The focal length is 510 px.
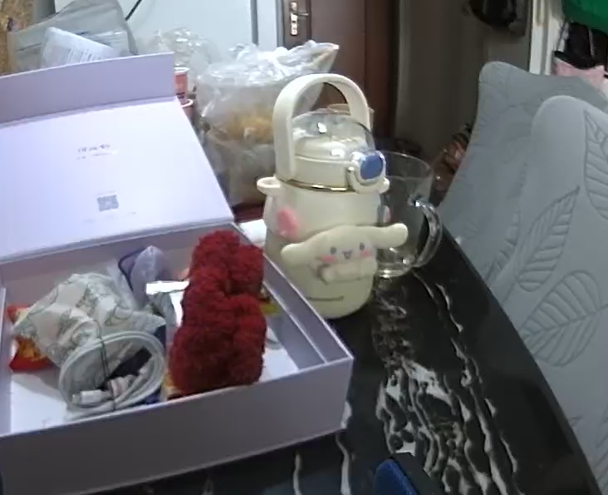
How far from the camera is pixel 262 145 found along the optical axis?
2.039ft

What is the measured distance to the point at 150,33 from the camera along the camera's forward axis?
1052 millimetres

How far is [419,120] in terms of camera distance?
370.6cm

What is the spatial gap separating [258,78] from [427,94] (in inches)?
126.84

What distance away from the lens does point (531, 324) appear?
521mm

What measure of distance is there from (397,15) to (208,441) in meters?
4.046

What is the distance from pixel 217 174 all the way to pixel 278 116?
287mm

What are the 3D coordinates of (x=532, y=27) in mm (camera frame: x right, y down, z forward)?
(936, -868, 1757)

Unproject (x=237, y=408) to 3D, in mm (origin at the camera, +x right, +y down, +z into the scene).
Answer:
(-36, 90, 276)

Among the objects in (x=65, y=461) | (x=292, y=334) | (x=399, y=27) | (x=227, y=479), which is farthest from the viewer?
(x=399, y=27)

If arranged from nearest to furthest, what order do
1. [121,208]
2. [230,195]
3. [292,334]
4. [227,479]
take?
[227,479] → [292,334] → [121,208] → [230,195]

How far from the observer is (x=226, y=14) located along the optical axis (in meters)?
1.065

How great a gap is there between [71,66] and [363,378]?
1.505ft

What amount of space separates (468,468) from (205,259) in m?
0.214

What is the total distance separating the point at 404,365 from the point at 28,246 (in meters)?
0.333

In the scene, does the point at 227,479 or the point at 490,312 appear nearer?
the point at 227,479

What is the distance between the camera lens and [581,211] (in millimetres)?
501

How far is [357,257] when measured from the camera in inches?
15.24

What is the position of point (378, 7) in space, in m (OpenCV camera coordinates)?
(0.665, -1.892, 3.733)

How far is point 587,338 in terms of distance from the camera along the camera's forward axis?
443 mm

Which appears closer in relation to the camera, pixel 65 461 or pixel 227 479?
pixel 65 461

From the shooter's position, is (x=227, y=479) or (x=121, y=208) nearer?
(x=227, y=479)

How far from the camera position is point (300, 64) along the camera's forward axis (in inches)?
23.92
